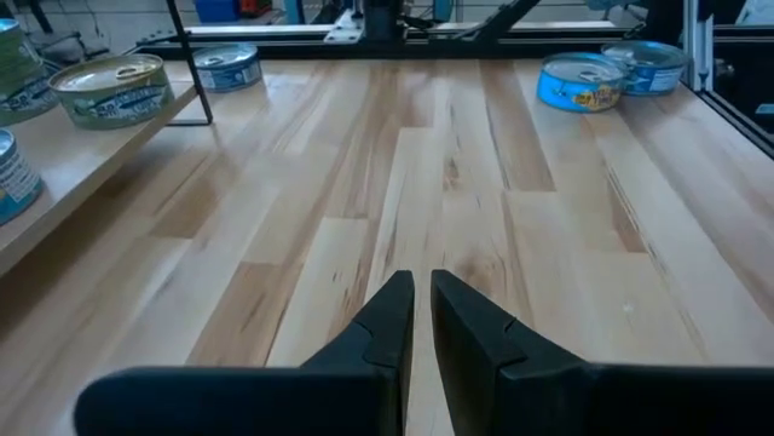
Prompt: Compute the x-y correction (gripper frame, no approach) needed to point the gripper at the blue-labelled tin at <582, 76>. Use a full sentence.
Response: In the end effector's frame, pointing the fingers straight at the blue-labelled tin at <582, 76> calls for a shift of 18.4 cm right and 5.9 cm up.

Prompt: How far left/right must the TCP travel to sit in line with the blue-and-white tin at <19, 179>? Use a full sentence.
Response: The lateral shift required before the jaws line up with the blue-and-white tin at <19, 179> is 23.7 cm left.

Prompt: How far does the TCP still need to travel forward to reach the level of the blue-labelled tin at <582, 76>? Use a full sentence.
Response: The approach depth from the fingertips to the blue-labelled tin at <582, 76> is about 32.6 cm.

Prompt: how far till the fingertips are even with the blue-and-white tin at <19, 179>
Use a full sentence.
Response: Ignoring sideways offset, the blue-and-white tin at <19, 179> is ahead of the fingertips along the approach axis by 13.4 cm.

